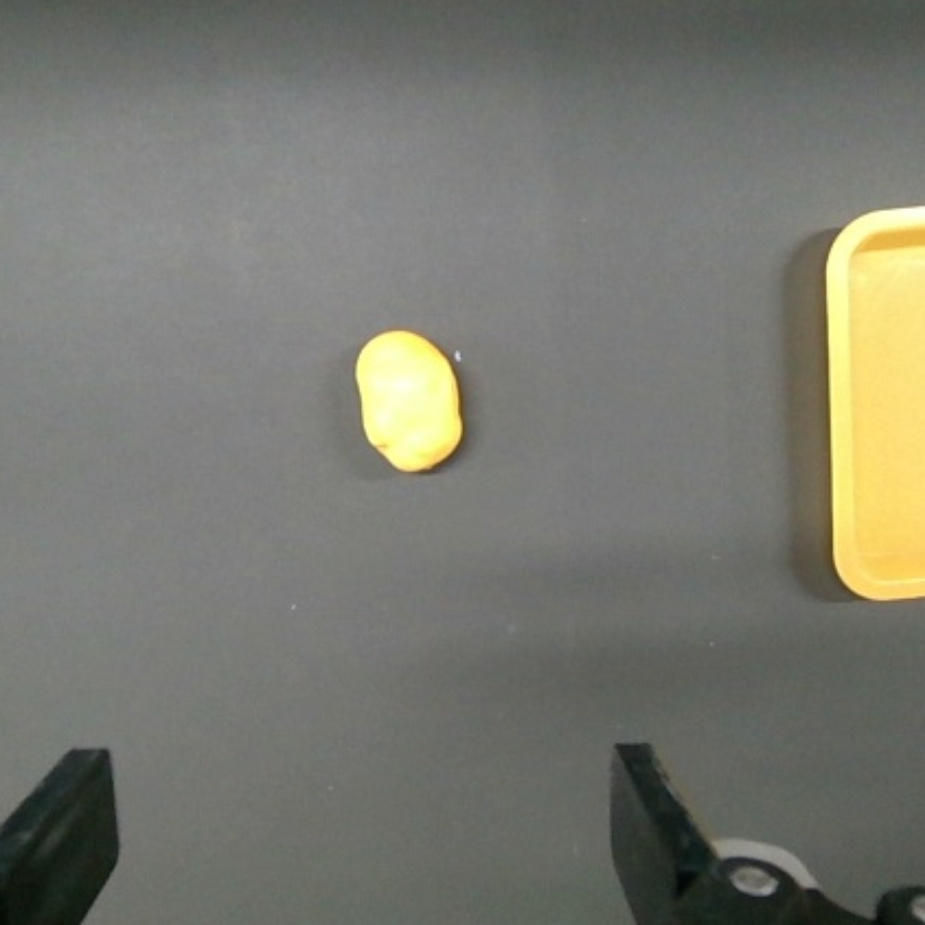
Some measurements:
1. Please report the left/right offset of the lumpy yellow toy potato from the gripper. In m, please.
Right by 0.003 metres.
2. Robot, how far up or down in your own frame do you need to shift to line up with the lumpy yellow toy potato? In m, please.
Up by 0.084 metres.
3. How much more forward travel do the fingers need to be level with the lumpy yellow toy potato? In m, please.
0.393 metres.
